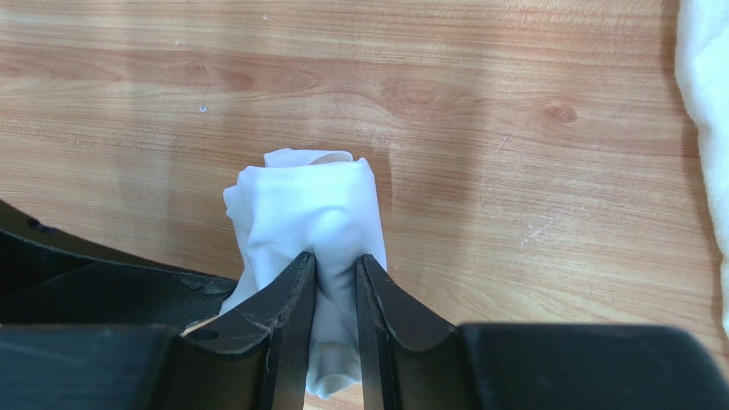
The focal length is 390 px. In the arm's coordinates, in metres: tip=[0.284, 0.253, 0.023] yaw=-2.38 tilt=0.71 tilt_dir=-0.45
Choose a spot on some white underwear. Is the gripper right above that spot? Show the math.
White underwear: at (310, 206)
Going straight down, the gripper lands at: (332, 263)
Gap right in the image ≈ -0.004 m
Gap up in the image ≈ 0.023 m
Image right, in the arm's axes = (cos(yaw), sin(yaw)) = (cos(-2.38), sin(-2.38)) = (-0.724, -0.690)
Image up, in the arm's axes = (-sin(yaw), cos(yaw)) = (0.690, -0.724)
Move = gap right × image right + gap up × image up = -0.004 × (-0.724, -0.690) + 0.023 × (0.690, -0.724) = (0.019, -0.014) m
New position = tip + move = (0.284, 0.253) + (0.019, -0.014) = (0.303, 0.239) m
Distance to move = √(0.019² + (-0.014)²) = 0.024 m
Lined up (within 0.02 m)? 0.024 ≥ 0.02, so no
